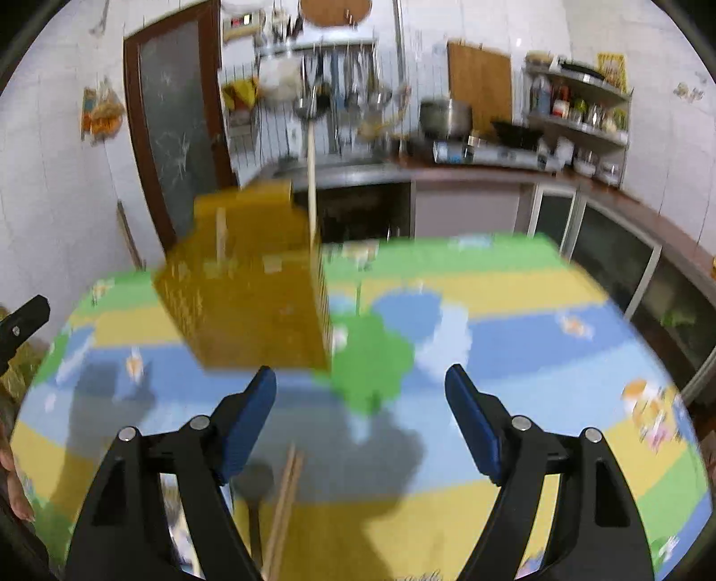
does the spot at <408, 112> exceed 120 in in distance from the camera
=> No.
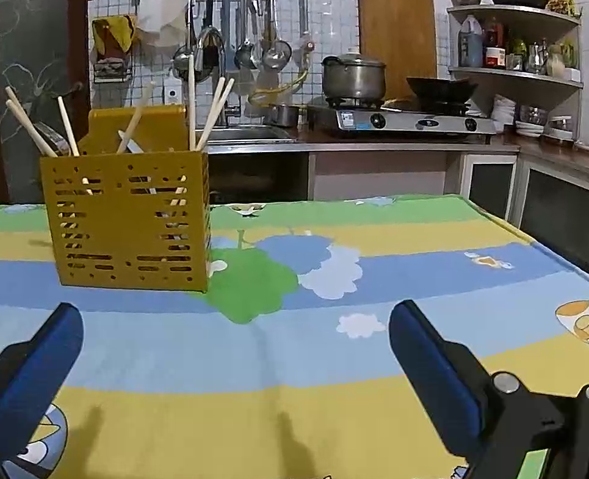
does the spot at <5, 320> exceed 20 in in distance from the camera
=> No.
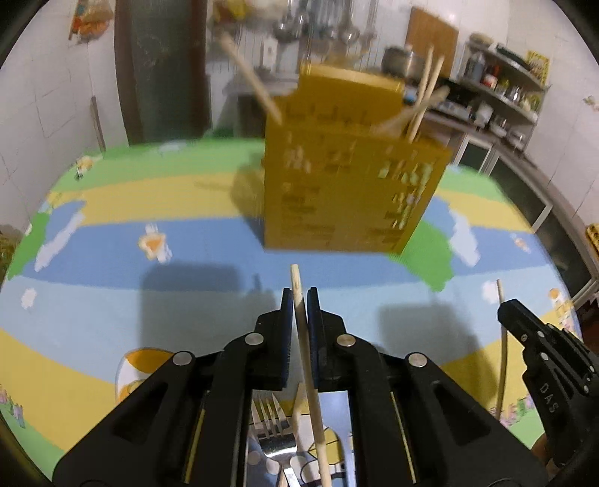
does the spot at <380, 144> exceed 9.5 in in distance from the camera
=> No.
